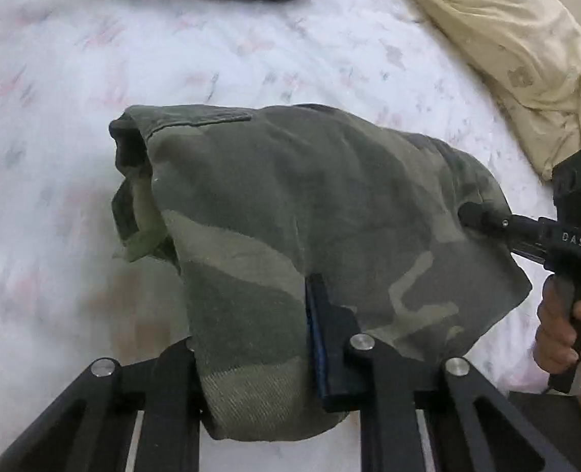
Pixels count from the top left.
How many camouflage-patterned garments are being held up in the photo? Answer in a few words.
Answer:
Just one.
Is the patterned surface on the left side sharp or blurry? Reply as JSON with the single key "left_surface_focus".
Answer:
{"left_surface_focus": "blurry"}
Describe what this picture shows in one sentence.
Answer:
Black gripper fingers hold a bunched green camouflage garment above a pale floral-patterned cloth surface, with a hand visible at the right edge.
How far is the floral bed seen at (21, 130) from me, looking through this camera, in inches? Digits only.
Answer:
6.6
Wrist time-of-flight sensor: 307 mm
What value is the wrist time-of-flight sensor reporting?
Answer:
The wrist time-of-flight sensor is reporting 307 mm.
The floral bed seen at (21, 130) is how far from pixel (272, 49), in inches? Digits only.
Answer:
11.2
